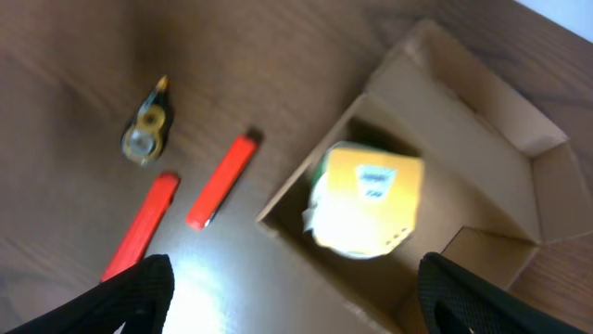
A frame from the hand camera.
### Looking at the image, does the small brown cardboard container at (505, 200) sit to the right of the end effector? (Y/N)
Y.

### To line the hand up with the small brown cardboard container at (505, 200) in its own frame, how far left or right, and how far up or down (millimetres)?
right by 182 / down by 63

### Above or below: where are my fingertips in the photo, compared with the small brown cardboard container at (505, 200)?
Below.

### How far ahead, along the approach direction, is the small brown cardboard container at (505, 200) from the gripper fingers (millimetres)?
151

